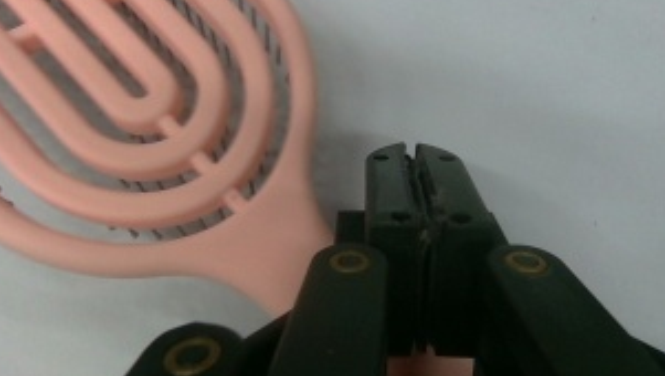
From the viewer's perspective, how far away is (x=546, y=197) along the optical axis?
12.8 cm

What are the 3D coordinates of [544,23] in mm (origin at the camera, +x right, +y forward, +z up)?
(66, 142, 51)

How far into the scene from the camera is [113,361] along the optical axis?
0.377ft

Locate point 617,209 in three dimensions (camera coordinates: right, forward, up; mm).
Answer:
(79, 128, -6)

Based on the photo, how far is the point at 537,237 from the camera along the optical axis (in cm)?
12.5

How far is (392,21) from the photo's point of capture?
0.458 ft

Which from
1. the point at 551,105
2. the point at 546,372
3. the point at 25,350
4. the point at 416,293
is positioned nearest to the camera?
the point at 546,372

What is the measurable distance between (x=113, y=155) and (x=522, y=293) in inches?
2.90

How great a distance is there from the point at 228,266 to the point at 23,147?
0.040 meters

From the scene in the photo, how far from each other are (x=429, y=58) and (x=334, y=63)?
0.091ft

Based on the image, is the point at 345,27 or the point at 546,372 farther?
the point at 345,27

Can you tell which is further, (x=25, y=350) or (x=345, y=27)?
(x=345, y=27)

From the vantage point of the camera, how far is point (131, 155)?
0.298ft

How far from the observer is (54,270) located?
119mm

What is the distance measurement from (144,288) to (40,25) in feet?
0.205

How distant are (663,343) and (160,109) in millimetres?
133

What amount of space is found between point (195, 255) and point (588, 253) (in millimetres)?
100

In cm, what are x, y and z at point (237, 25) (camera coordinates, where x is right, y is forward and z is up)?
(-1.7, 8.6, 2.9)

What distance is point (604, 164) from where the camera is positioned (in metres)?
0.131

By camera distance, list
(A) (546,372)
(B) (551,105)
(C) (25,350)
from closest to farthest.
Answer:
(A) (546,372)
(C) (25,350)
(B) (551,105)

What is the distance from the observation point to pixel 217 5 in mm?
86

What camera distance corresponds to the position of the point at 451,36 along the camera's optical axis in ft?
0.456

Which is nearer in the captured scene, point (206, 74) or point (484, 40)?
point (206, 74)
